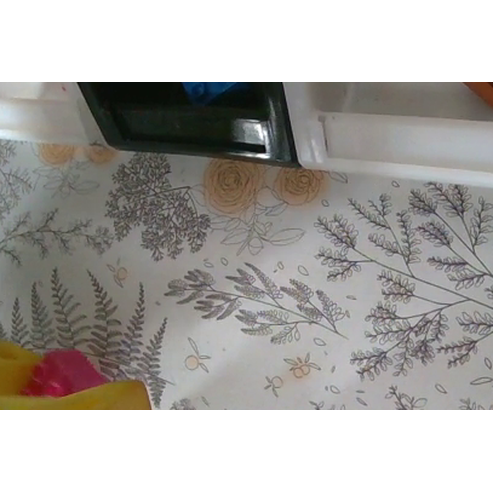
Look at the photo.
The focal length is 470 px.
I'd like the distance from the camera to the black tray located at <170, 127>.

~0.244 metres

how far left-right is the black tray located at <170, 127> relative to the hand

Left by 0.076 metres

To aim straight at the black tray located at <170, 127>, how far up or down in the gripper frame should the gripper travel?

Up by 0.013 metres

